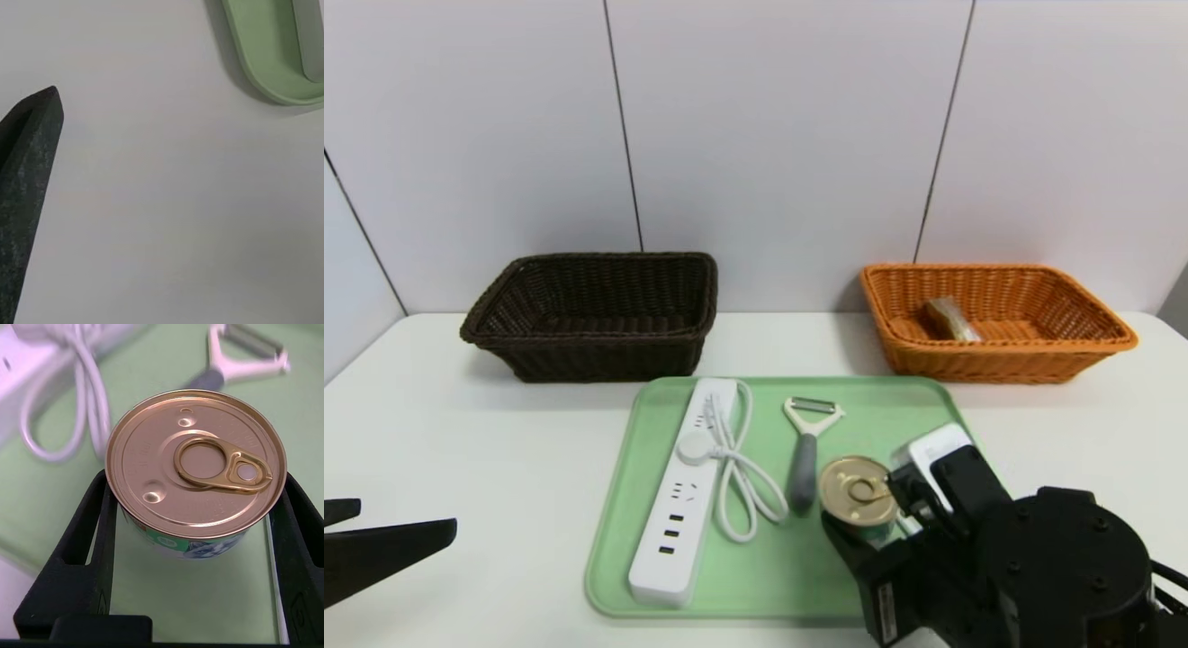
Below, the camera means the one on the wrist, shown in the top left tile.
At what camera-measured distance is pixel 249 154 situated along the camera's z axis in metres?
0.29

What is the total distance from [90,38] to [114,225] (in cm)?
9.7

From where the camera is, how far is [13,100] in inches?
10.51

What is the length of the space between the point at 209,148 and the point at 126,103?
50 millimetres

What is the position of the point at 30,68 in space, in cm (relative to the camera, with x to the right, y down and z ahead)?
(-6.5, -4.7, 27.0)

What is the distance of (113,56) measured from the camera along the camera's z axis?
27.9 centimetres

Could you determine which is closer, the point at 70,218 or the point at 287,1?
the point at 70,218

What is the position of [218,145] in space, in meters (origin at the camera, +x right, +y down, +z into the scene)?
(0.032, -0.009, 0.286)

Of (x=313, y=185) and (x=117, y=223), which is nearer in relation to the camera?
(x=117, y=223)

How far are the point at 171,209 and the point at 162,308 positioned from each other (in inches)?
1.95

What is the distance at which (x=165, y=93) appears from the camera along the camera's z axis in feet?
0.93

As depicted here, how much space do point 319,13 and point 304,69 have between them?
34 millimetres

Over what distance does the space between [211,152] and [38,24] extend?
0.366 ft

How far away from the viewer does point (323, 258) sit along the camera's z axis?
29.1cm

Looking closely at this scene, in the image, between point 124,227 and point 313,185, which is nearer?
point 124,227

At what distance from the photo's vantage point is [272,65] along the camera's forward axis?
0.966 ft

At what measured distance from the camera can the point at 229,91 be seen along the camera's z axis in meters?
0.29

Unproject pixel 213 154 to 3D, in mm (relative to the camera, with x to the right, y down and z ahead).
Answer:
(29, -4, 285)

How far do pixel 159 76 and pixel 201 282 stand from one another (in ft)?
0.36

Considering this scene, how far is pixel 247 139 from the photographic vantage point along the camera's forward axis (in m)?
0.29

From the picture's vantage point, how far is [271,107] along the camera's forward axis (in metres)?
0.29
